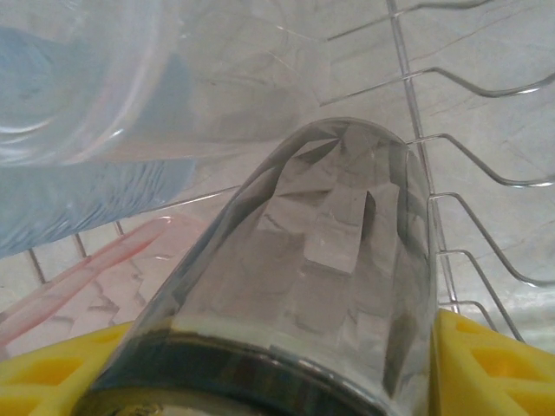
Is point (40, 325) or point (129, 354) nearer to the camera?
point (129, 354)

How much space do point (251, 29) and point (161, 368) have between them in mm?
195

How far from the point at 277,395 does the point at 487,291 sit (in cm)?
19.5

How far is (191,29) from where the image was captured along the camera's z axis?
0.21m

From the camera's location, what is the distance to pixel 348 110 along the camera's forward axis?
198 mm

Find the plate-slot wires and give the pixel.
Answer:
(489, 170)

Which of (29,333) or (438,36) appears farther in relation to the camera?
(29,333)

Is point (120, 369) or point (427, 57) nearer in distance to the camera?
point (120, 369)

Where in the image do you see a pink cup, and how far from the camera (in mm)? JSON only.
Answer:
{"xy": [79, 277], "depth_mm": 275}

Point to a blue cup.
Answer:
(88, 199)

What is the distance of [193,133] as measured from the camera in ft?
0.73

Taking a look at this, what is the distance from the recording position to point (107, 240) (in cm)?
26.0

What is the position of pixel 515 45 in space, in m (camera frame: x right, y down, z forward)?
(0.124, -0.084, 0.172)

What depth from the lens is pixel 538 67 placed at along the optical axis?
172mm

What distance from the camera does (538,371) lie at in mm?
62

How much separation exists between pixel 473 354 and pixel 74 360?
0.264 feet

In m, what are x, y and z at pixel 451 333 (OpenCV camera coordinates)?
(0.040, 0.028, 0.075)

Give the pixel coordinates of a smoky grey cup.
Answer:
[321,277]

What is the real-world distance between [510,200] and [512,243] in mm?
26

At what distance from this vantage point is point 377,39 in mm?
186

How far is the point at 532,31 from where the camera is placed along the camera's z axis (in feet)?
0.56
